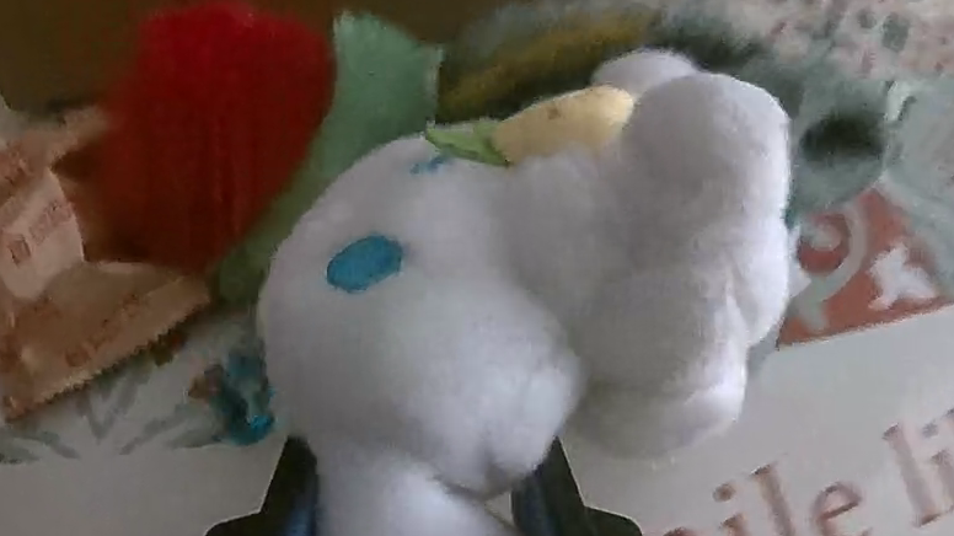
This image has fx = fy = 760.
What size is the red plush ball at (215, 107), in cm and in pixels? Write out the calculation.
Real size ≈ 6.9 cm
Edges: (143, 257), (261, 13)
Size in the image = √((261 - 143)² + (257 - 13)²) = 271 px
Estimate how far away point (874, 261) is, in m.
0.19
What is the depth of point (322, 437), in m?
0.11
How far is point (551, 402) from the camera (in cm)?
10.7
